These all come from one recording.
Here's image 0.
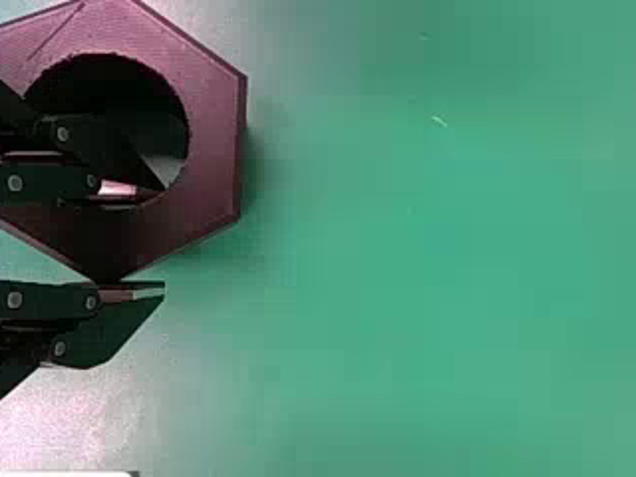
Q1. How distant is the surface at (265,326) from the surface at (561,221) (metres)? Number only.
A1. 0.175

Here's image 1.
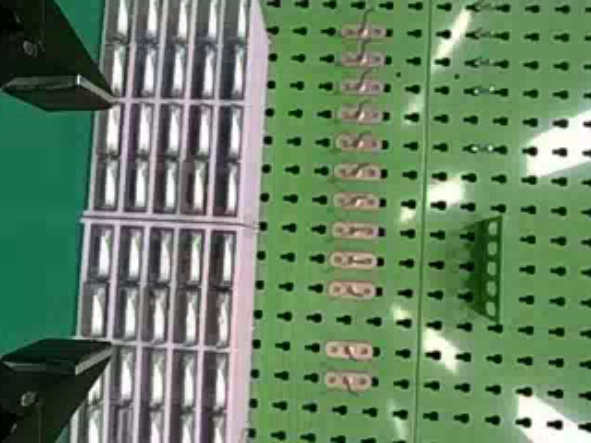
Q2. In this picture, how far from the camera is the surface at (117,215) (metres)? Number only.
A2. 0.542

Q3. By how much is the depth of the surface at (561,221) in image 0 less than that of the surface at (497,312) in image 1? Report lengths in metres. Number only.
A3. 0.349

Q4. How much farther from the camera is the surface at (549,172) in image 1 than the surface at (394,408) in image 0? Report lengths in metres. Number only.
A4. 0.444

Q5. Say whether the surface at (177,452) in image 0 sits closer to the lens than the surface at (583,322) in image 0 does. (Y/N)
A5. Y.

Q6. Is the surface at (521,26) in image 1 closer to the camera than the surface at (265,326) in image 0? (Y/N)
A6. N.

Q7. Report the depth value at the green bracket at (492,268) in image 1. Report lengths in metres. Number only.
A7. 0.646

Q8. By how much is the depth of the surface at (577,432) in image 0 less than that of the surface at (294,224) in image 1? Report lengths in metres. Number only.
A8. 0.457

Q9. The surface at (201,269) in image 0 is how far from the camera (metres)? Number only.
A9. 0.217

